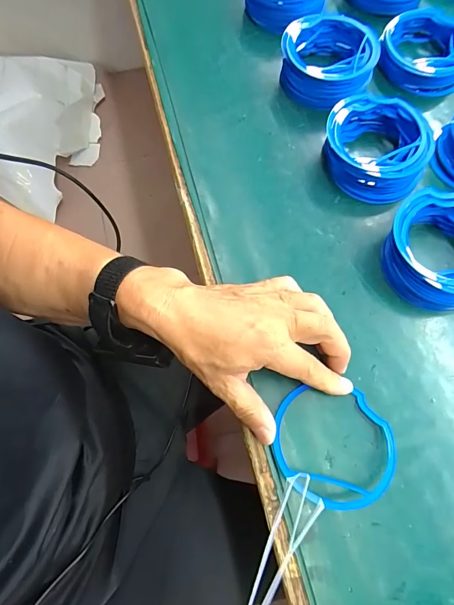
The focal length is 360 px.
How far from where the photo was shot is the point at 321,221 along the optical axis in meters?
0.360

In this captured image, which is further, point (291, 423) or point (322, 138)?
point (322, 138)

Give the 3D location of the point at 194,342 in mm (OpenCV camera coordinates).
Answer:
(-24, 30, 270)

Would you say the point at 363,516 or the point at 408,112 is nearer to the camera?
the point at 363,516

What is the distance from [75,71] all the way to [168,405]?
1.282 meters

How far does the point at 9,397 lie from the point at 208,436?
0.802m

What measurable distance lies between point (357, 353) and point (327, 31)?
0.358 m

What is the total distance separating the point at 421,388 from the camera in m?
0.310

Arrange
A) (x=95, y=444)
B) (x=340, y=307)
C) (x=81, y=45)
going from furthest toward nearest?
(x=81, y=45)
(x=95, y=444)
(x=340, y=307)

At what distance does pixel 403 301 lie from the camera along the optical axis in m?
0.335

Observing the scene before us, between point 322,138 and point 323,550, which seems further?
point 322,138

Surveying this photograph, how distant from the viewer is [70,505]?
1.099 ft

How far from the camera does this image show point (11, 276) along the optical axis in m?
0.304

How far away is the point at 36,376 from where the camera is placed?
0.286m

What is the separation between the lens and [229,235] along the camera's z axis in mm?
356

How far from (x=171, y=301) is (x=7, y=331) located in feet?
0.398

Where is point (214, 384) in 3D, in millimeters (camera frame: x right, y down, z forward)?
(-10, 63, 279)

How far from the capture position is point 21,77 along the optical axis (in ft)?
3.867

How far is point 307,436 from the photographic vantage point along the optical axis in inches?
11.69

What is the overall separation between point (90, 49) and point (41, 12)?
0.172 metres

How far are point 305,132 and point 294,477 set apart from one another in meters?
0.340

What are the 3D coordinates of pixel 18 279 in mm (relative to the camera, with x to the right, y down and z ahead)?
(-175, -20, 303)

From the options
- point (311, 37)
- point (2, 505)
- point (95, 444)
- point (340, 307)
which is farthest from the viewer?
point (311, 37)
